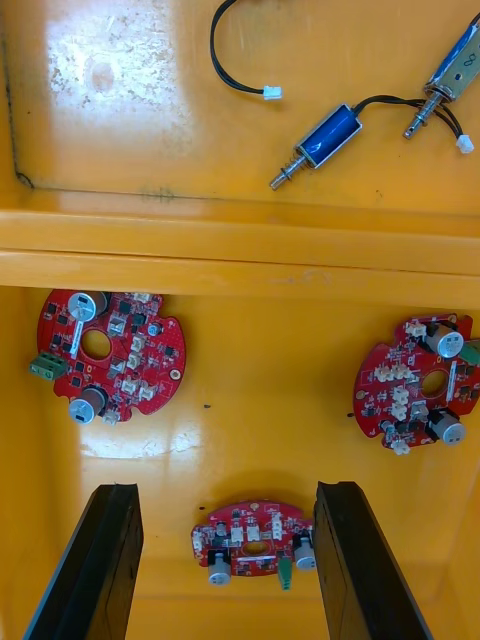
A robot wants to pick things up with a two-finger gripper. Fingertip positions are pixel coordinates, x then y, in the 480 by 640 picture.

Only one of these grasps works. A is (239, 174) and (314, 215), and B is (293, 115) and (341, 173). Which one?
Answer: B

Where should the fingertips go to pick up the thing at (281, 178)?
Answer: [[285, 124], [332, 181]]

